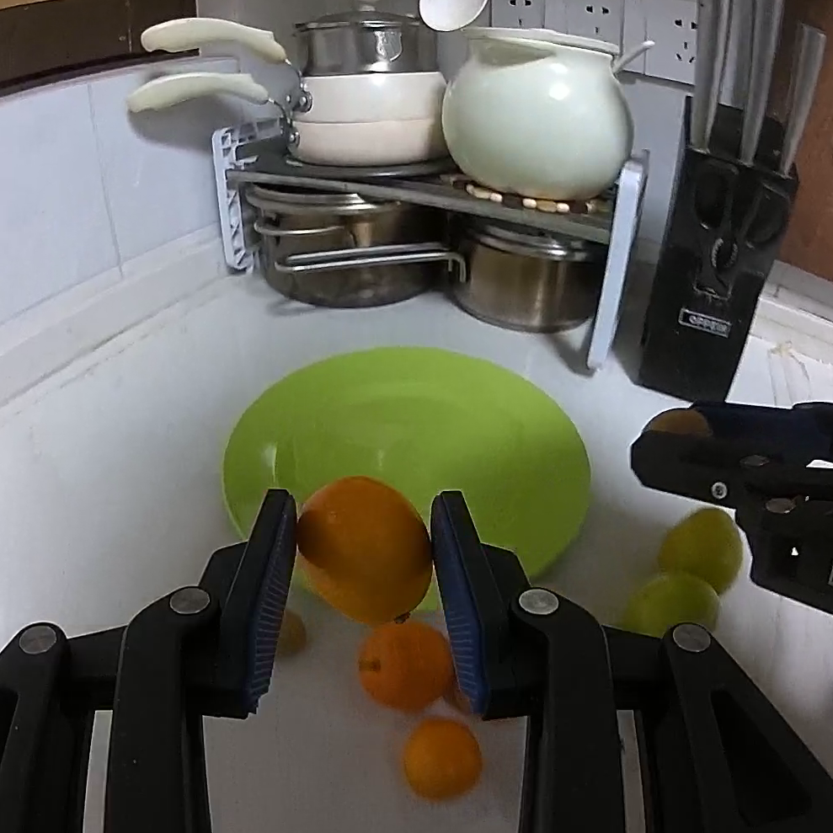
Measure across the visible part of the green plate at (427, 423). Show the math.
Real span: about 22.3 cm
Edge pixels: (234, 428), (589, 476)
Apparent span = sqrt((589 - 234)^2 + (476 - 428)^2) = 358 px
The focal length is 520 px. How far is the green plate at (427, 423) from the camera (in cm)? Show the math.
Depth = focal length * real span / apparent span = 520 * 22.3 / 358 = 32.4 cm
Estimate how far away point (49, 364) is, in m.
0.411
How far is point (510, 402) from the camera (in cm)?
35.0
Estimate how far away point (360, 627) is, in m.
0.231
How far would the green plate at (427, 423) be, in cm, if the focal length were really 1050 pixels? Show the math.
Depth = focal length * real span / apparent span = 1050 * 22.3 / 358 = 65.4 cm
